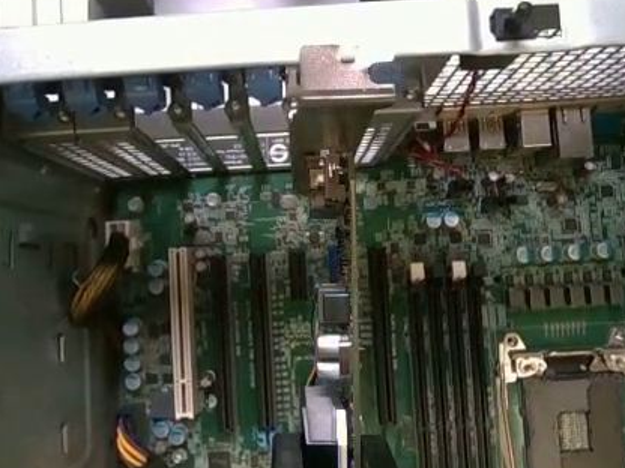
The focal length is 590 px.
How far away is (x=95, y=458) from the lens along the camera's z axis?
0.919 ft

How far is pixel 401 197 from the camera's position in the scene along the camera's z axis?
0.317 meters

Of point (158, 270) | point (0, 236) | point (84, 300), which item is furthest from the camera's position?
point (158, 270)

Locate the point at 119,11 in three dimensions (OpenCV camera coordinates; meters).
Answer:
(-0.110, -0.127, 0.327)

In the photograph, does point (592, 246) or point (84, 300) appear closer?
point (84, 300)

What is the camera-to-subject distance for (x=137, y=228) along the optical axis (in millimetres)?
306

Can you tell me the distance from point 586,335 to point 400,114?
0.583ft

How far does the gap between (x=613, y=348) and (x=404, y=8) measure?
227 millimetres

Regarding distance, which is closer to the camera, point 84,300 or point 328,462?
point 328,462

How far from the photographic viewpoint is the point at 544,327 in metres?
0.312

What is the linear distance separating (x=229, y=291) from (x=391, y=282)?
8.5 cm

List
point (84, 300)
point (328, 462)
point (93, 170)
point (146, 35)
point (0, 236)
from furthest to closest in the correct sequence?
1. point (93, 170)
2. point (84, 300)
3. point (0, 236)
4. point (146, 35)
5. point (328, 462)

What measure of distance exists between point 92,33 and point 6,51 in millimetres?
25

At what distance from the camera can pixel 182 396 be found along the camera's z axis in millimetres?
294

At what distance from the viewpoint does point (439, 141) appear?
305 mm

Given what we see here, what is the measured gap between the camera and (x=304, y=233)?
0.314m

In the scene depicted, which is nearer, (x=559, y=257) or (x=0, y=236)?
(x=0, y=236)

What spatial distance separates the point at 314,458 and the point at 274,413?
176 millimetres

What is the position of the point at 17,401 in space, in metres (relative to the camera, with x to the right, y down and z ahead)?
(-0.107, 0.061, 0.210)

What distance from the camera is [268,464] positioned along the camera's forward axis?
0.994 ft

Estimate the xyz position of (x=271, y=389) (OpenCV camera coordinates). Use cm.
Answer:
(-2.1, 7.9, 30.0)

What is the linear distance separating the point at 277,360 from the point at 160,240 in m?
0.089

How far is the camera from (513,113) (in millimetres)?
295
